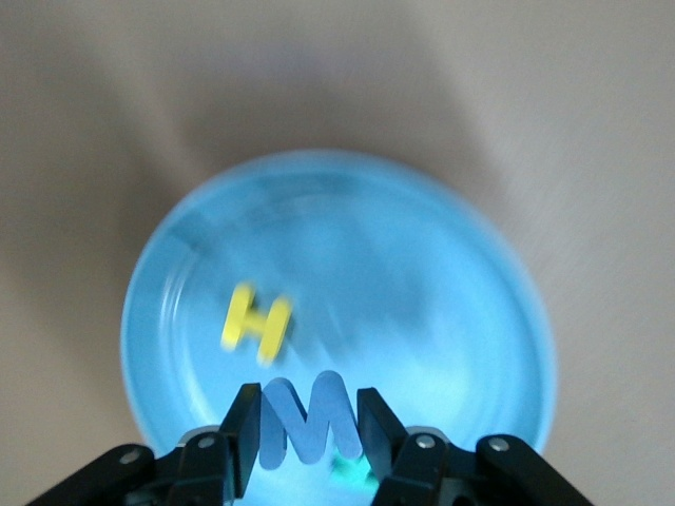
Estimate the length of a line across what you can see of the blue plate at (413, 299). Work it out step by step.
Real size ≈ 19.0 cm
Edges: (125, 302), (538, 299)
Apparent size = √((538 − 125)² + (302 − 299)²) = 413 px
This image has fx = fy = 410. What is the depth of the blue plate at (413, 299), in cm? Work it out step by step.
Depth = focal length × real size / apparent size = 410 × 19.0 / 413 = 18.9 cm
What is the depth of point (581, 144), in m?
0.166
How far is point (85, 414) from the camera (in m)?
0.243
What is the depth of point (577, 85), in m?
0.162
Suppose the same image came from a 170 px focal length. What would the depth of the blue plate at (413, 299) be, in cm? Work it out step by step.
Depth = focal length × real size / apparent size = 170 × 19.0 / 413 = 7.8 cm
